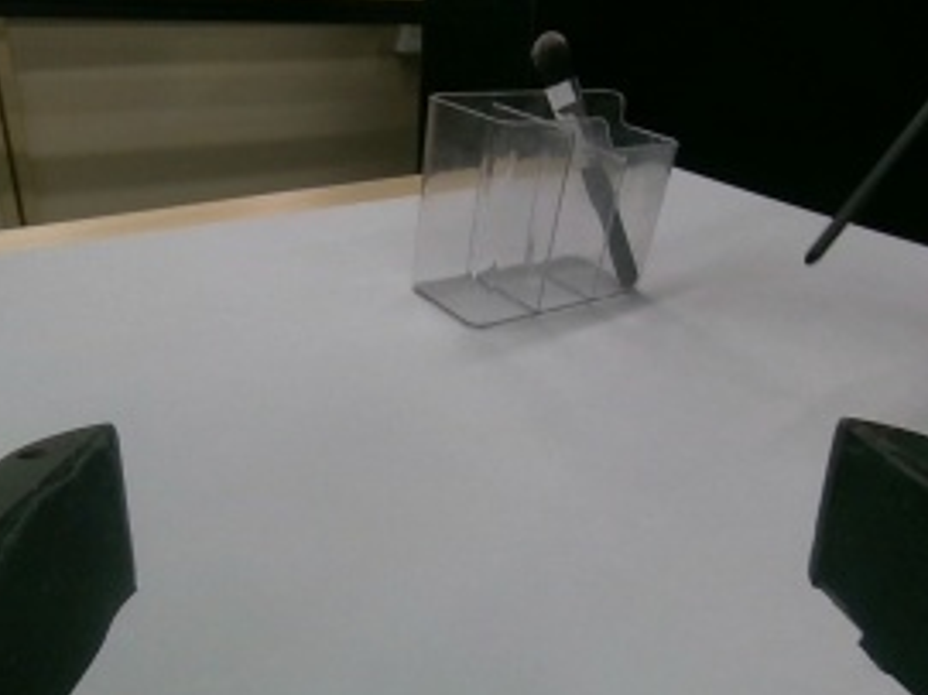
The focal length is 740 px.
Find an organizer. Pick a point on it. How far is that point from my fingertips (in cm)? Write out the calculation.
Where the fingertips would meet: at (465, 447), depth: about 11.2 cm
Organizer: at (539, 183), depth: about 34.1 cm
Forward = object depth - fingertip depth = 34.1 - 11.2 = 22.9 cm
Right of the fingertips: about 5.6 cm
Down from the fingertips: about -10.8 cm
Straight-line distance = sqrt(forward^2 + right^2 + down^2) = sqrt(22.9^2 + 5.6^2 + (-10.8)^2) = 25.9 cm
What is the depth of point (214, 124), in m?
1.504
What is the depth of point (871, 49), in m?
0.851
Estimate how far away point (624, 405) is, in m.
0.322
